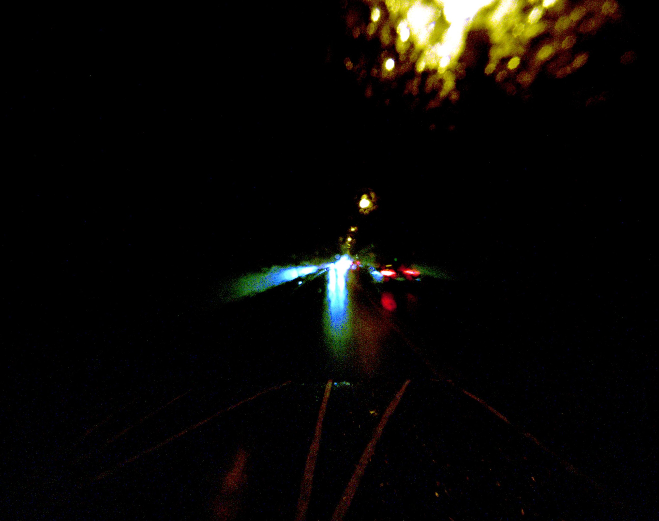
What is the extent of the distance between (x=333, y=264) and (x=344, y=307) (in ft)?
109

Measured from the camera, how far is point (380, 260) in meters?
37.4

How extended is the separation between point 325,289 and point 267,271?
3.40m

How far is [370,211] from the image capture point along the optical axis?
15172mm

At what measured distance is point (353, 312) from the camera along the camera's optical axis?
7369mm

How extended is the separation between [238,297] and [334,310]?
3.59 metres

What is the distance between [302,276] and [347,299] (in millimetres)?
13987

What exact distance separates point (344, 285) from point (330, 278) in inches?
251

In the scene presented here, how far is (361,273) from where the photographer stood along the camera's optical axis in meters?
26.4

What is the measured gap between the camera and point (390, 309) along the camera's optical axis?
759 cm

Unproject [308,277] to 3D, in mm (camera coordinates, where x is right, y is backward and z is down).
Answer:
(-2090, -21587, 1351)

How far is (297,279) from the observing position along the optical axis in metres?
19.9

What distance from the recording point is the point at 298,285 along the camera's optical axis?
14.7m

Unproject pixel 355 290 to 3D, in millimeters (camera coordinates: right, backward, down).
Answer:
(1331, -12570, 1501)

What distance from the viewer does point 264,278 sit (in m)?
12.2

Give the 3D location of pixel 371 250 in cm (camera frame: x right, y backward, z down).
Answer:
(870, -4951, -268)

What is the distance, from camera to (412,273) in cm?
875
